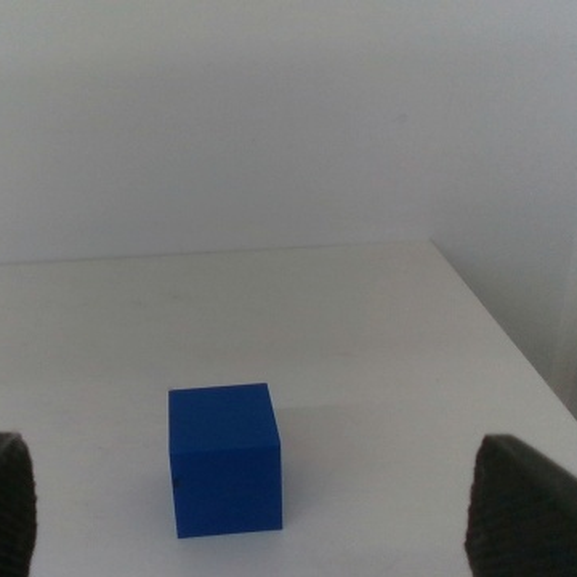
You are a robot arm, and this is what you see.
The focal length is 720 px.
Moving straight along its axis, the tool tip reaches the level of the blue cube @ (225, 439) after 177 millimetres.
